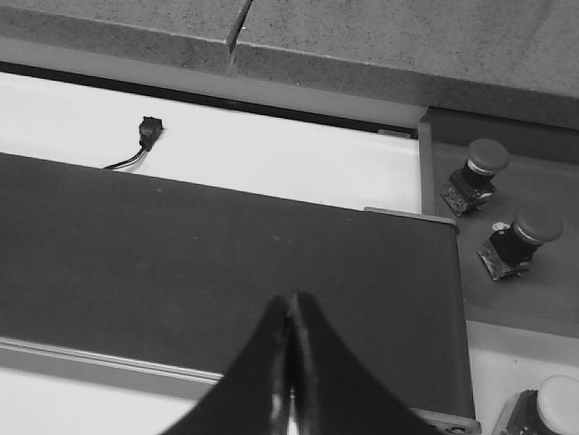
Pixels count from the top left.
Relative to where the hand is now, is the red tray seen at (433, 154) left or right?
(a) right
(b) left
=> (a) right
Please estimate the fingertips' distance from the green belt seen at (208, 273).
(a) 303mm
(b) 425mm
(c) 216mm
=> (c) 216mm
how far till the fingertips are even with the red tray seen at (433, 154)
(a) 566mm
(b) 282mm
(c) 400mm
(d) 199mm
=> (c) 400mm
